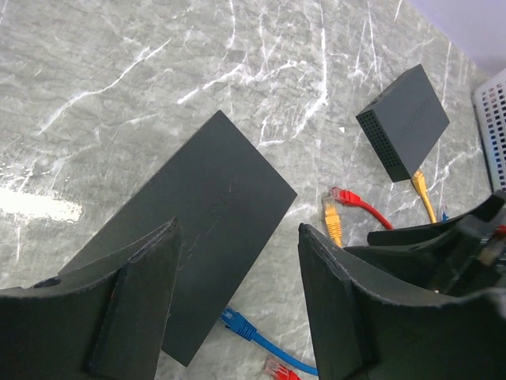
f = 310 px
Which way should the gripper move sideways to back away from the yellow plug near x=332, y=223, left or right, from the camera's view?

Left.

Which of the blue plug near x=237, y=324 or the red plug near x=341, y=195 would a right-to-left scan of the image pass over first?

The red plug.

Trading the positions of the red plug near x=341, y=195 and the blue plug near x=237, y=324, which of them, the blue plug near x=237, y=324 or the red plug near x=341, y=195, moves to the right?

The blue plug.

